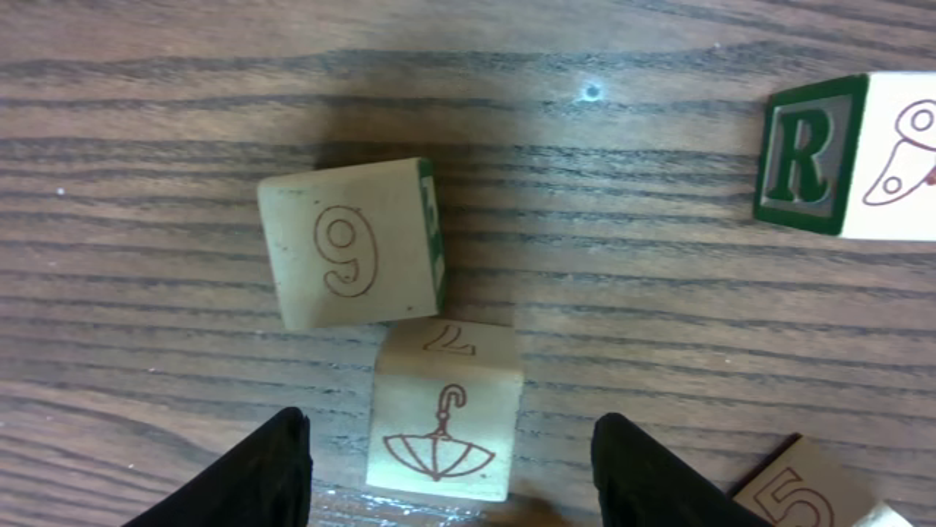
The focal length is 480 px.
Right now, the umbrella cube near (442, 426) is 5 millimetres from the gripper tips.
